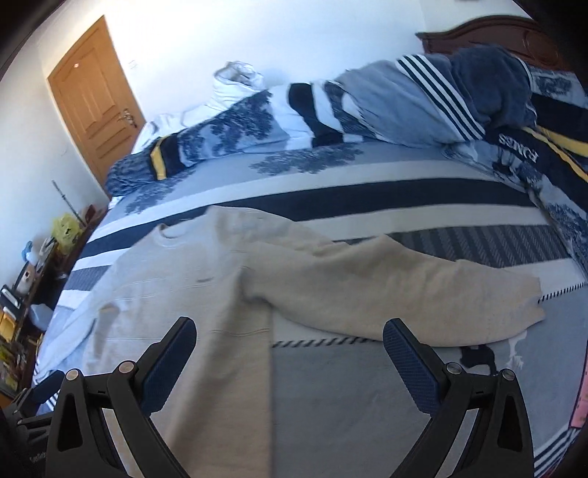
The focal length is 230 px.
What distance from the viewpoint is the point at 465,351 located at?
194 millimetres

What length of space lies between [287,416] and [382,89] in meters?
0.651

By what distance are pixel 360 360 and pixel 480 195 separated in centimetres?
43.2

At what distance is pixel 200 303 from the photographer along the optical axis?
0.324m

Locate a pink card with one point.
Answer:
(578, 412)

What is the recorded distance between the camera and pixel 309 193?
0.465 metres

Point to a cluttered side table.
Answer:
(28,279)

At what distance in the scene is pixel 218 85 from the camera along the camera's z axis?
0.774m

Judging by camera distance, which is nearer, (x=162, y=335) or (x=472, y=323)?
(x=472, y=323)

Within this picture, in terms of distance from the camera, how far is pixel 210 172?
0.679 metres

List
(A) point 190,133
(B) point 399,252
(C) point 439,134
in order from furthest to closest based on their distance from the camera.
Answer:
(A) point 190,133
(C) point 439,134
(B) point 399,252

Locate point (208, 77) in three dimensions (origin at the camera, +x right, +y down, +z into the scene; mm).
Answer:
(-593, -1265, 1177)

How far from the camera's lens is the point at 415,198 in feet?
1.265

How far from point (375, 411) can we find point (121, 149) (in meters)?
2.411

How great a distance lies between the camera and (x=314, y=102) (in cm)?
56.7

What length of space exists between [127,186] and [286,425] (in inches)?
42.39

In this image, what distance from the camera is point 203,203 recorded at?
0.553m

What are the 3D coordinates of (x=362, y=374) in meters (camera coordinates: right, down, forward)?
(0.082, 0.137, 0.220)

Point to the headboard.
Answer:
(496, 28)

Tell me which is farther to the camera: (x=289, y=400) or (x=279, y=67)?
(x=279, y=67)
